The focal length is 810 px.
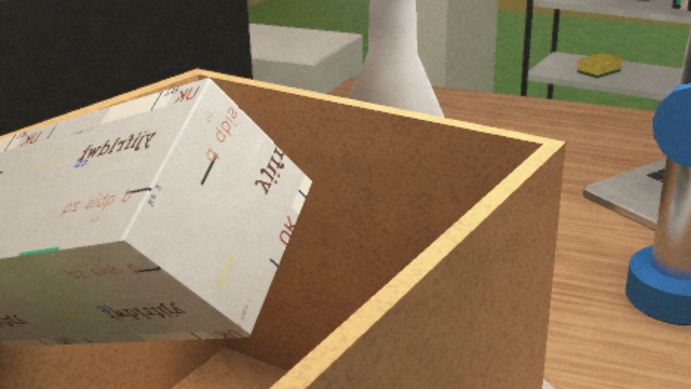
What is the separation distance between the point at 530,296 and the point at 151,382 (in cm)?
28.3

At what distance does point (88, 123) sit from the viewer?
357 millimetres

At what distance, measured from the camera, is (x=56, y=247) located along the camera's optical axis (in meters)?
0.300

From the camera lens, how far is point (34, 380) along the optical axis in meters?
0.490

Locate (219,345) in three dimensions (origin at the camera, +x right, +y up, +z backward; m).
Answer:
(-0.094, -0.114, -0.630)

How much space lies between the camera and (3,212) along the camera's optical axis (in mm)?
349

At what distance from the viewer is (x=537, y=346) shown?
463mm

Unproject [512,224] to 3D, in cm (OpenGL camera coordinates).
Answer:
(7.9, -1.4, -37.8)

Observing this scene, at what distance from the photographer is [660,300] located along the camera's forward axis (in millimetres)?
642

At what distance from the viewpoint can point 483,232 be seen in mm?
347

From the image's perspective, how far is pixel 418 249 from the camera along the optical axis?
49.5 centimetres
